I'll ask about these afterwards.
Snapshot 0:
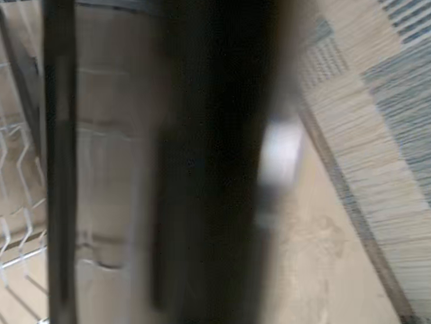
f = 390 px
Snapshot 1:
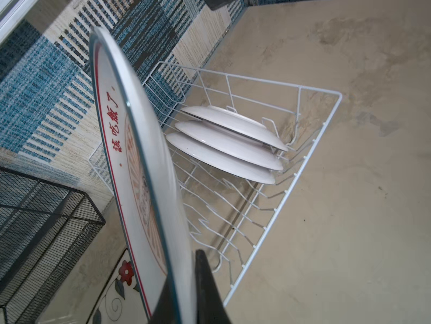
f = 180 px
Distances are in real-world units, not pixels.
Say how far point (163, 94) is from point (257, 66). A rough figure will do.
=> 0.28 m
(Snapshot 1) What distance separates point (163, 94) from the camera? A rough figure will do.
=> 0.55 m
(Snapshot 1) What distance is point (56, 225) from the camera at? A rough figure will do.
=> 0.42 m
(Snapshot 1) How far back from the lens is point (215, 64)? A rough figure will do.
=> 0.58 m
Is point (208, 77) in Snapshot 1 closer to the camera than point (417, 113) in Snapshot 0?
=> Yes
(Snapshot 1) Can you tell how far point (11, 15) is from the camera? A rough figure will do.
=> 0.23 m
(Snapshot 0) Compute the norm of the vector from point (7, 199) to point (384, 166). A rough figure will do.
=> 0.68 m
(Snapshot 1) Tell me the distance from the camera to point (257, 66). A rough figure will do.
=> 0.51 m
